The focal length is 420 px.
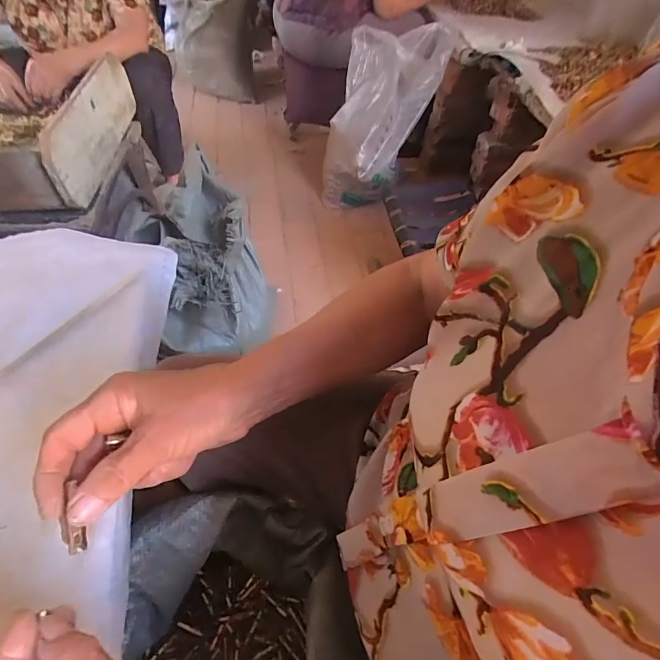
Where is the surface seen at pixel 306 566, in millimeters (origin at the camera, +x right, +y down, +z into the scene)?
(-25, 246, 436)

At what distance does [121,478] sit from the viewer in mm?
245

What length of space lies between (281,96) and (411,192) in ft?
4.503

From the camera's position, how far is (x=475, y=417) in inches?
8.55

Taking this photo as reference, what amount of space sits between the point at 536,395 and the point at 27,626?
28.9 centimetres

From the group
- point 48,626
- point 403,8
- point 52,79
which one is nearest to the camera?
point 48,626

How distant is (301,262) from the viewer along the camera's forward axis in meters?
1.393

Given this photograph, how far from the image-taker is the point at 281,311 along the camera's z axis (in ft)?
4.118

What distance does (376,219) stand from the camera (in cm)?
151.1

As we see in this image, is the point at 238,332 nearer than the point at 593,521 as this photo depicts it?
No

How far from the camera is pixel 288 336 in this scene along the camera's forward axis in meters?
0.334

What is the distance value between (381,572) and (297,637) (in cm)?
25.5

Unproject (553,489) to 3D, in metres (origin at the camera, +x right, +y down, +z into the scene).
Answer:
(0.093, 0.066, 0.174)

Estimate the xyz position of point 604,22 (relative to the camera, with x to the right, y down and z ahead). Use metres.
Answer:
(0.931, -1.040, 1.419)

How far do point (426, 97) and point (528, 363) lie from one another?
1.474 meters

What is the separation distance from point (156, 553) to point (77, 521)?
0.205 meters

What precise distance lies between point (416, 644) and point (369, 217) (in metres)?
1.398

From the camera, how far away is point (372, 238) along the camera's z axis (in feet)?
4.753

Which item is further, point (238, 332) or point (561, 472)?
point (238, 332)

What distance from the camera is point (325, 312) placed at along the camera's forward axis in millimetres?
356

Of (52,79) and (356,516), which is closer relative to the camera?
(356,516)

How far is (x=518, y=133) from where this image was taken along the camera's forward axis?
1.367 m

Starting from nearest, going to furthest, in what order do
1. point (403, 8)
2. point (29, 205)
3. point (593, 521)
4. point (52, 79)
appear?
point (593, 521), point (29, 205), point (52, 79), point (403, 8)
